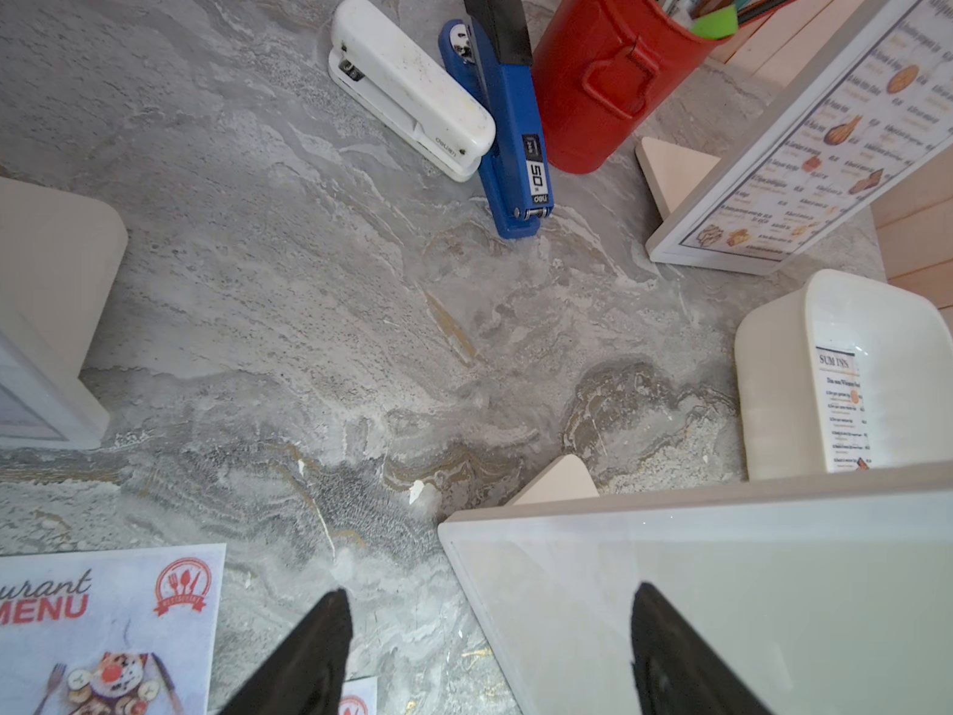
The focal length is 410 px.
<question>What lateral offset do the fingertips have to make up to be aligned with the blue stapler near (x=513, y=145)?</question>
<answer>1.5 centimeters right</answer>
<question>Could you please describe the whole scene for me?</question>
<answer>A grey, marbled surface holds two staplers beside a red container filled with various items, along with a white bin and several white stands or panels, one of which shows a printed menu. A printed restaurant menu lies flat at the lower left. Two dark gripper fingers reach in from the bottom edge.</answer>
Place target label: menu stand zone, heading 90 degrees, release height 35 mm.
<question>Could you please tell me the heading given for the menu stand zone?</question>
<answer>90 degrees</answer>
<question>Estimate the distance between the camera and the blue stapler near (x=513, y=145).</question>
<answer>24.8 centimeters</answer>
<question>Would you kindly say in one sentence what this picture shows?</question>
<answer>The picture shows a marbled tabletop seen from a gripper's camera, with staplers, a red container, a white bin and some restaurant menus on it.</answer>
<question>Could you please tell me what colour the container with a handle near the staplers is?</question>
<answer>The container is red.</answer>
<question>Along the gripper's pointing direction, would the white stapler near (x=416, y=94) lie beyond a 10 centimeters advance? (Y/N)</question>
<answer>Y</answer>
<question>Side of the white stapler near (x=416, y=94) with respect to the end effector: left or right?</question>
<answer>left</answer>
